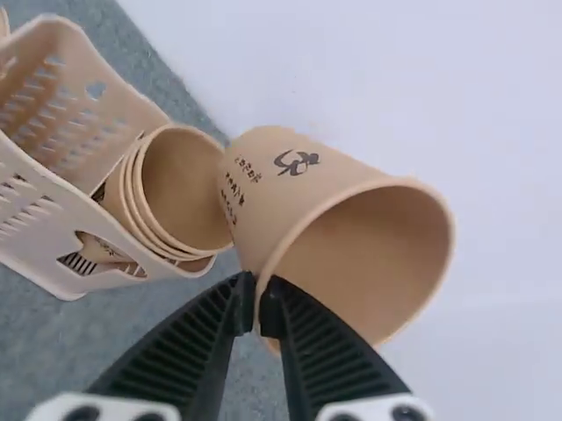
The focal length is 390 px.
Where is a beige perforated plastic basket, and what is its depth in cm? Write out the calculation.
Pixel: (71, 116)
Opposite edges: (61, 18), (111, 287)
Size in pixels = √((111 - 61)² + (287 - 18)²) = 274 px
Actual size ≈ 17.2 cm
Distance from the camera = focal length × actual size / size in pixels = 390 × 17.2 / 274 = 24.5 cm
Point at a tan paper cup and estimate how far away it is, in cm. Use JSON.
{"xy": [174, 171], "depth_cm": 25.7}
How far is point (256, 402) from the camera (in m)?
0.449
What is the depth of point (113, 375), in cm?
8.1
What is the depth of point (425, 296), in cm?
15.9
